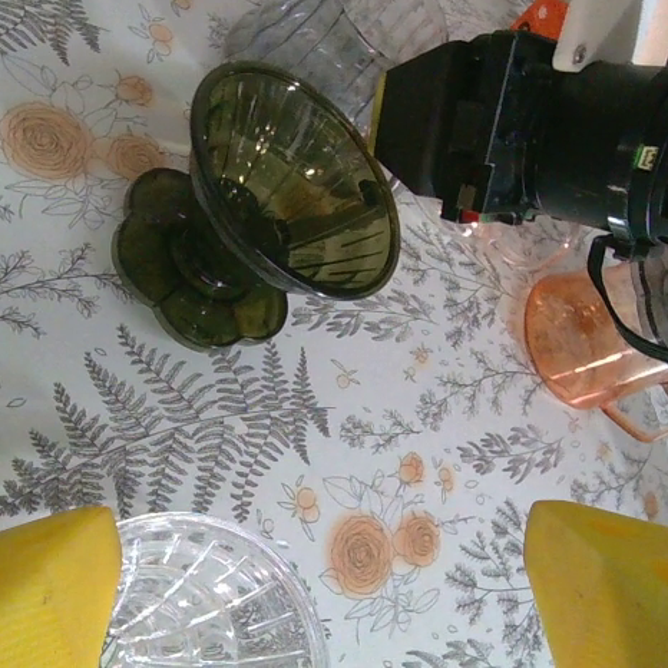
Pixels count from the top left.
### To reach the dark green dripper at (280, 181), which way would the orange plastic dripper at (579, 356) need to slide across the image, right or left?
Left.

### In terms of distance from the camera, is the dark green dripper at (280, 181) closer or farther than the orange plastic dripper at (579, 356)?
Closer.

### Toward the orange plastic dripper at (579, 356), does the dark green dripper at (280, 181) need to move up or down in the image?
Down.

